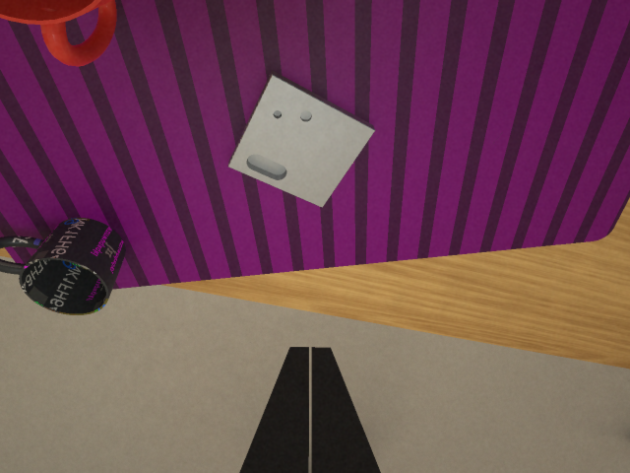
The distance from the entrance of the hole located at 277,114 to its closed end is 0.5 centimeters.
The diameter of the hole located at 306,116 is 0.9 centimeters.
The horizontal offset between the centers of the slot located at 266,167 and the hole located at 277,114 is 4.7 centimeters.
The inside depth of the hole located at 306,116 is 0.4 centimeters.
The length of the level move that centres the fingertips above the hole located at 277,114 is 1.0 centimeters.
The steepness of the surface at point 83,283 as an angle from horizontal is 87 deg.
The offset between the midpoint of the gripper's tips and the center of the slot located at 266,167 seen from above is 5.1 centimeters.
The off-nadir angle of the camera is 39 deg.
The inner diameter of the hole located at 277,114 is 0.6 centimeters.
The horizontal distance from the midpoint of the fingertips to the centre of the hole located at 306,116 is 1.2 centimeters.
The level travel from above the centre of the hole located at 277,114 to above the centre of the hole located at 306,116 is 2.2 centimeters.
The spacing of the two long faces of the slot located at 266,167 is 1.6 centimeters.
